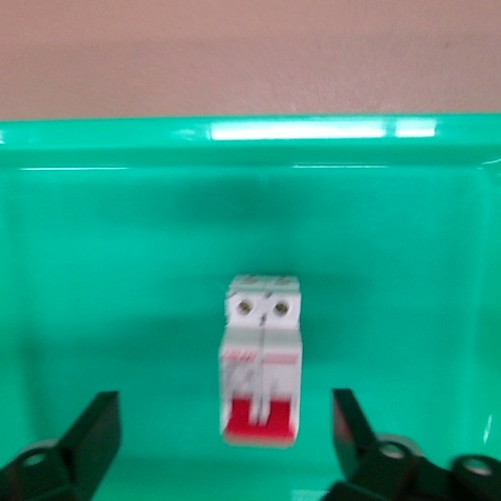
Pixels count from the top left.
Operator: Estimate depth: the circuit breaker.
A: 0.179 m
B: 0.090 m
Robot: A: 0.179 m
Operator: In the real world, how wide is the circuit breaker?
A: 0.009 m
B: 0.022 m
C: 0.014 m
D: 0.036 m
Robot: D: 0.036 m
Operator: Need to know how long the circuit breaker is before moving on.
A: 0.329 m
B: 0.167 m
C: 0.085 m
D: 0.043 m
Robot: C: 0.085 m
